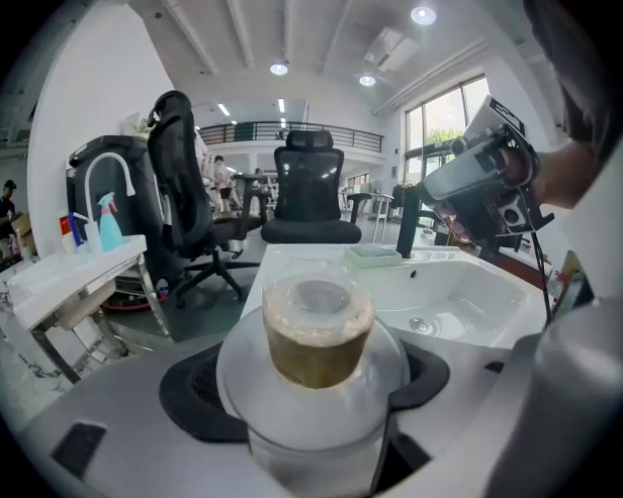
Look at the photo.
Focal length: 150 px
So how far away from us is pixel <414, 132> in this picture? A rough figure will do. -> 373 centimetres
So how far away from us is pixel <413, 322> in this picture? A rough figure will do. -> 30 centimetres
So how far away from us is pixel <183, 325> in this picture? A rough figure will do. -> 60 centimetres
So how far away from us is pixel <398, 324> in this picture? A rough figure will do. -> 30 centimetres
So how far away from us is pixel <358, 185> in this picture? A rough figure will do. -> 559 centimetres
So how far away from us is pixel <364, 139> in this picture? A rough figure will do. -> 487 centimetres
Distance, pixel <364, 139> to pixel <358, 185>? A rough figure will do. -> 176 centimetres
